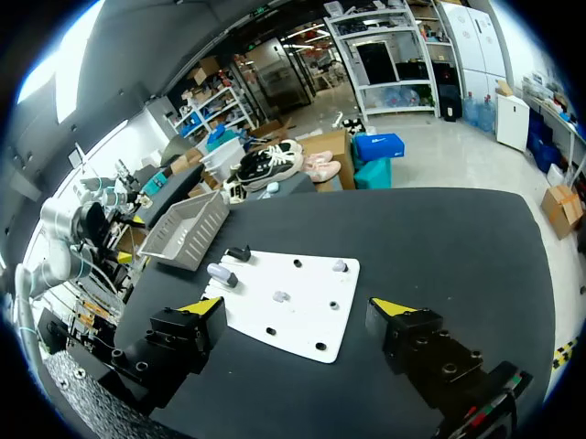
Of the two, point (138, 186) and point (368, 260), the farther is point (138, 186).
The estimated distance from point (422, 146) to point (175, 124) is 5.47 m.
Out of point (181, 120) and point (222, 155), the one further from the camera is point (181, 120).
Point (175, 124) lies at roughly 3.86 m from the camera.
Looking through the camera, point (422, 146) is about 1.61 m away.
